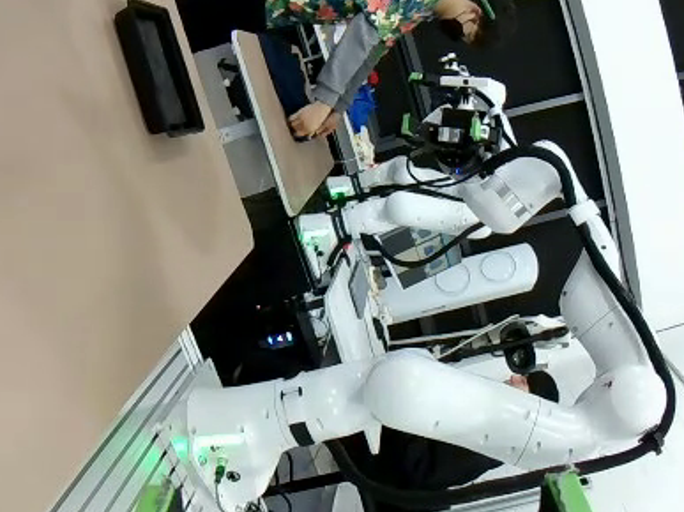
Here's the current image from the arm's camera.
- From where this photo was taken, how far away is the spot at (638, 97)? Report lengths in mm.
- 4349 millimetres
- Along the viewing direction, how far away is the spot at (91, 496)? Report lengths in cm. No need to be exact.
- 67 centimetres
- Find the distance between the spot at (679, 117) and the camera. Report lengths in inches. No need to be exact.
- 172 inches
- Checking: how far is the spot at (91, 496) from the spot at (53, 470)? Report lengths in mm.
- 288 millimetres
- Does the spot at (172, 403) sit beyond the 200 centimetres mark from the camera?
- No
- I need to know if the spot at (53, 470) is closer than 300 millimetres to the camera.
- No
